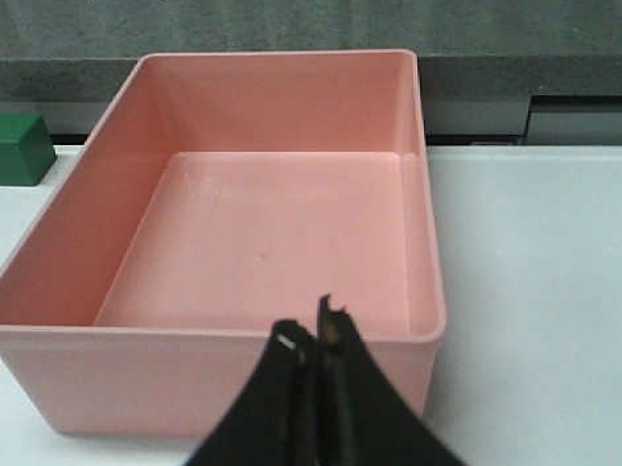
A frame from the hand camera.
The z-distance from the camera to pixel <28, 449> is 39.3 centimeters.
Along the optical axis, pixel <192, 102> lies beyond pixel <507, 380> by 17.0 centimeters.
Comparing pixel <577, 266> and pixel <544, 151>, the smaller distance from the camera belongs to pixel <577, 266>.
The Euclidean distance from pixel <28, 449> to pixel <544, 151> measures 47.7 centimeters.
